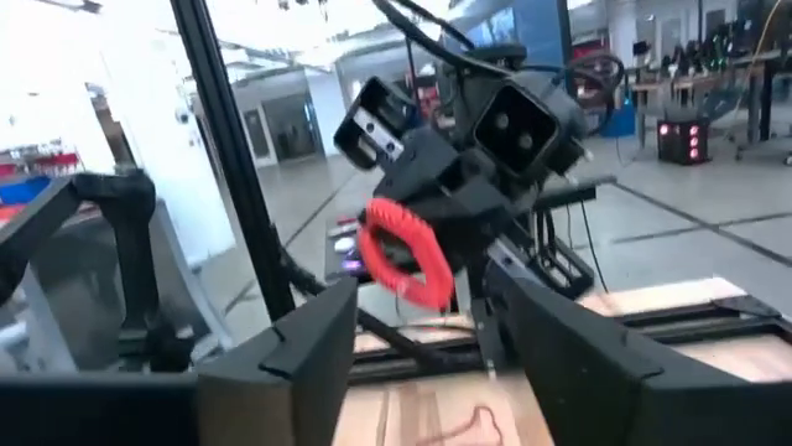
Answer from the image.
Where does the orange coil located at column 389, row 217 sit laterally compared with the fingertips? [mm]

left by 14mm

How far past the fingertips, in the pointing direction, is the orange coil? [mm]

69mm

